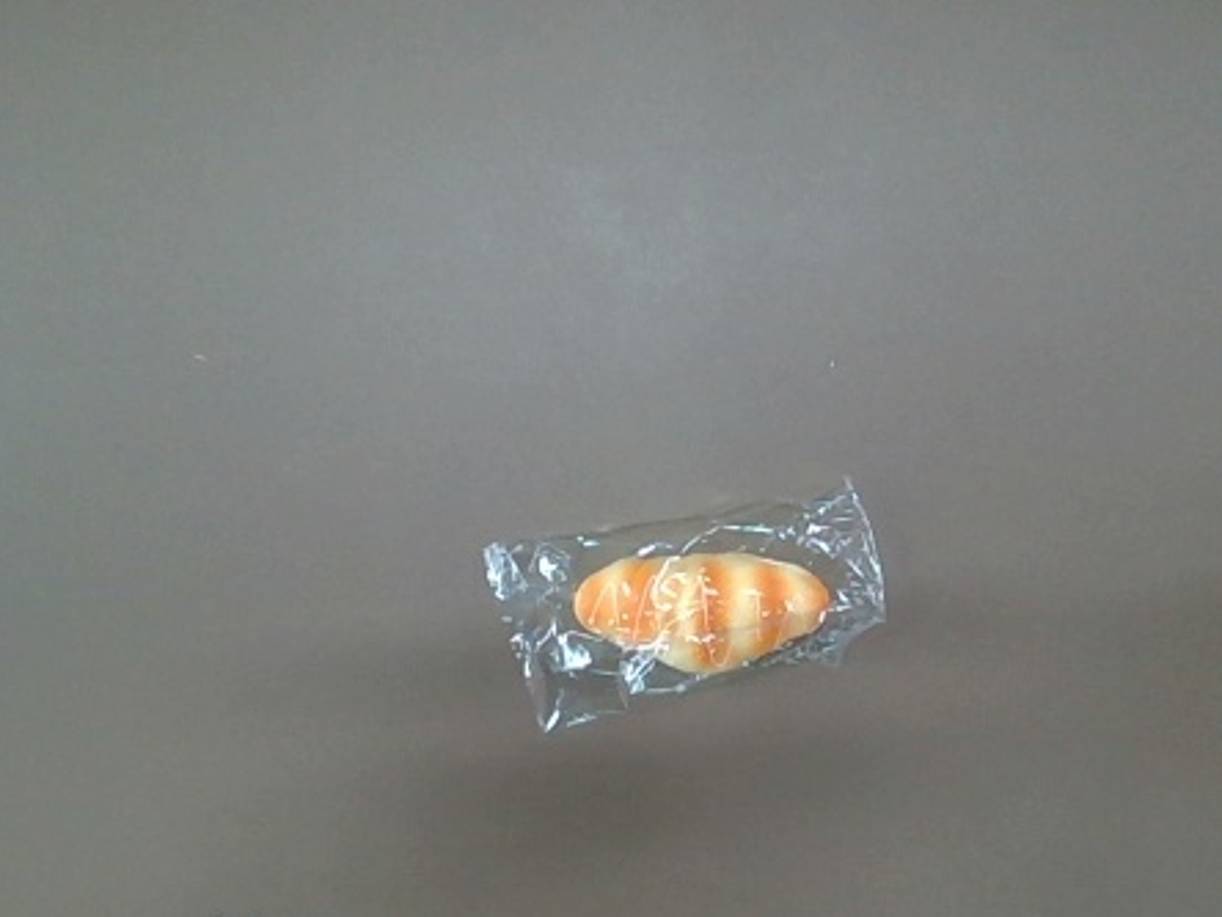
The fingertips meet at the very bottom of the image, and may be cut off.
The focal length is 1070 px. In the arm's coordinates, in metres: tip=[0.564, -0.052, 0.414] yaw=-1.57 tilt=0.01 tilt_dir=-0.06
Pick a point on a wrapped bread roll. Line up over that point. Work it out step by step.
Wrapped bread roll: at (694, 607)
Where the gripper would land: (624, 522)
Error right in the image ≈ 0.036 m
Error up in the image ≈ -0.039 m
Image right, in the arm's axes = (cos(yaw), sin(yaw)) = (cos(-1.57), sin(-1.57)) = (0.001, -1.000)
Image up, in the arm's axes = (-sin(yaw), cos(yaw)) = (1.000, 0.001)
Move = error right × image right + error up × image up = 0.036 × (0.001, -1.000) + (-0.039) × (1.000, 0.001) = (-0.039, -0.036) m
New position = tip + move = (0.564, -0.052) + (-0.039, -0.036) = (0.525, -0.088) m
Length of the move = √((-0.039)² + (-0.036)²) = 0.053 m
Lined up already (within 0.02 m)? 0.053 ≥ 0.02, so no
